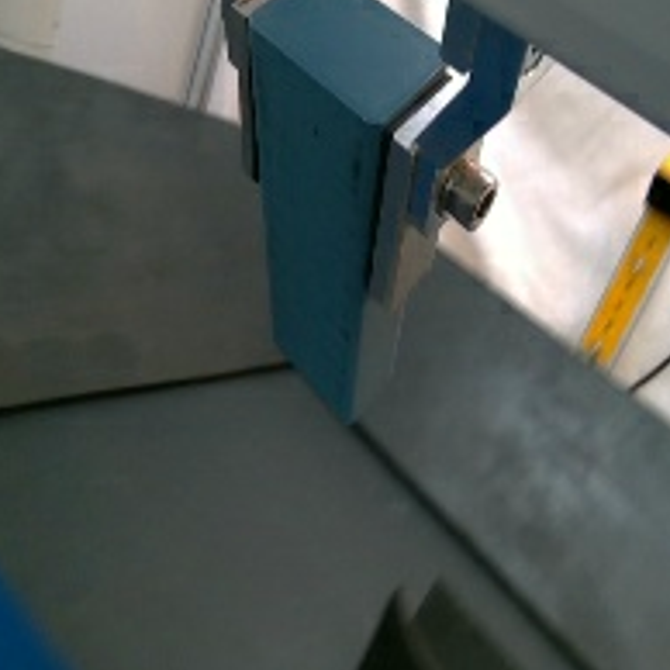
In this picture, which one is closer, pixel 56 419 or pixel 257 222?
pixel 56 419

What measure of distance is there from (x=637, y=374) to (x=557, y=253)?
141 mm

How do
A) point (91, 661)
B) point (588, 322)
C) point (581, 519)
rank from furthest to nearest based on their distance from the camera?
1. point (588, 322)
2. point (581, 519)
3. point (91, 661)

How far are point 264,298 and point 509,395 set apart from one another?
27.0 cm

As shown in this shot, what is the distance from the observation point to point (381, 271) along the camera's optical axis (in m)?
0.136

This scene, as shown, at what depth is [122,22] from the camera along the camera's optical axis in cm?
89.5

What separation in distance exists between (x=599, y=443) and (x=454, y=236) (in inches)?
11.85

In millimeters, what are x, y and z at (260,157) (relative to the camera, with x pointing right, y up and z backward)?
(-20, 36, -145)

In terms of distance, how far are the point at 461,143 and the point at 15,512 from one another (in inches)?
12.64

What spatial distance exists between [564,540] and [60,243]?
47.8cm

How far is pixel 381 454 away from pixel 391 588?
0.148 meters

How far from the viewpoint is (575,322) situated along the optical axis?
68.4 cm

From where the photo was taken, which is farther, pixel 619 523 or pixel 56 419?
pixel 619 523

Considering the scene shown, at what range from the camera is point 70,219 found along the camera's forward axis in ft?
1.366

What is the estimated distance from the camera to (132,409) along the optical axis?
1.441ft

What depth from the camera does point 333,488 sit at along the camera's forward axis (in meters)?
0.495

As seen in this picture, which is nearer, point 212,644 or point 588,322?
point 212,644

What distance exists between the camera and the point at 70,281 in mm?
411

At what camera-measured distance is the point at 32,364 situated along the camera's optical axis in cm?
38.1

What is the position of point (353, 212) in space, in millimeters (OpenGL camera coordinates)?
(4, 22, -131)

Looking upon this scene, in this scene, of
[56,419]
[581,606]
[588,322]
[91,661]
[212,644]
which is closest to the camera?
[91,661]

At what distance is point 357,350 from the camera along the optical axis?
0.160m

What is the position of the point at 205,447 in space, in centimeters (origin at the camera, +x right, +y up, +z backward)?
(-10.9, -7.1, -45.0)
